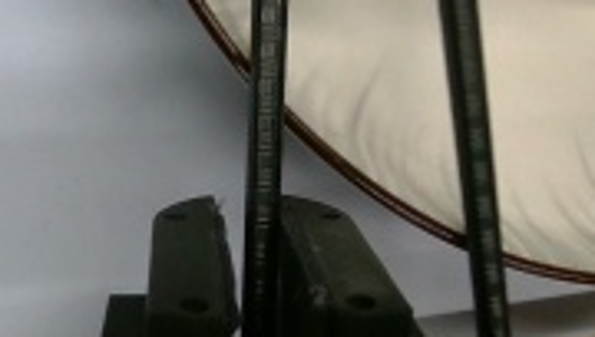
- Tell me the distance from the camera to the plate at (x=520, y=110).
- 146 mm
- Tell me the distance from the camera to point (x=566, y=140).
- 147 mm
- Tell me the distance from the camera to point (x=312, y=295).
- 80 mm
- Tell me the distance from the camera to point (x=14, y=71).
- 120 mm
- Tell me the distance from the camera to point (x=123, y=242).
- 124 mm
